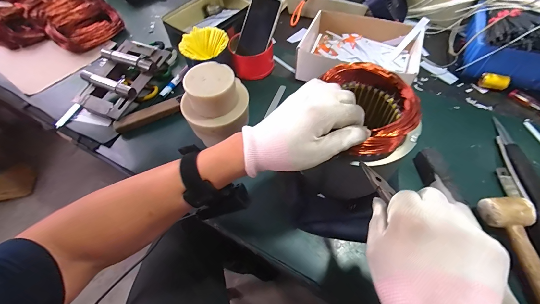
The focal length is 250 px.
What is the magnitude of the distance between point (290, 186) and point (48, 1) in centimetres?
91.6

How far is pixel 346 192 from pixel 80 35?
0.844 meters

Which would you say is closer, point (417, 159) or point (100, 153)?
point (417, 159)

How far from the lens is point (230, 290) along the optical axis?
102.7 cm

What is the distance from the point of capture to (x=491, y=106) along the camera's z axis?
20.63 inches

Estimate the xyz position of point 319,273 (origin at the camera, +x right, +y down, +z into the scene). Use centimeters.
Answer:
(7.4, 18.4, 37.4)

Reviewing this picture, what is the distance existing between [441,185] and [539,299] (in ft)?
0.563

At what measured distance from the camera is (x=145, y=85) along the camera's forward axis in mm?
566

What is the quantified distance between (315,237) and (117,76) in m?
0.584

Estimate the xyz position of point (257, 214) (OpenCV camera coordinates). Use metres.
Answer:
(-0.022, 0.106, 0.421)

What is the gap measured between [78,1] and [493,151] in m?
1.105

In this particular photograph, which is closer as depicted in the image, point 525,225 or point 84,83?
point 525,225

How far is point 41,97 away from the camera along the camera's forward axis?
23.64 inches

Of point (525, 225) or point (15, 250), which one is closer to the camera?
point (15, 250)

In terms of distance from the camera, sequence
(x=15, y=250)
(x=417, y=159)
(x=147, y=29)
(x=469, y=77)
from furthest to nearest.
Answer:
(x=147, y=29)
(x=469, y=77)
(x=417, y=159)
(x=15, y=250)

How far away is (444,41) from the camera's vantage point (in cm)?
63.3

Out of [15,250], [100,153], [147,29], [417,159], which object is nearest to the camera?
[15,250]

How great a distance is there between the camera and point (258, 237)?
403mm

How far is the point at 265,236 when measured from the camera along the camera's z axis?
400 mm

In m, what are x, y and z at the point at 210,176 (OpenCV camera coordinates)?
(-0.068, 0.027, 0.281)

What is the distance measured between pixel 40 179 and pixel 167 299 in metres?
1.564

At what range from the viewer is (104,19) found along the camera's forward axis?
750 mm

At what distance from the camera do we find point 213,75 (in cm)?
39.4
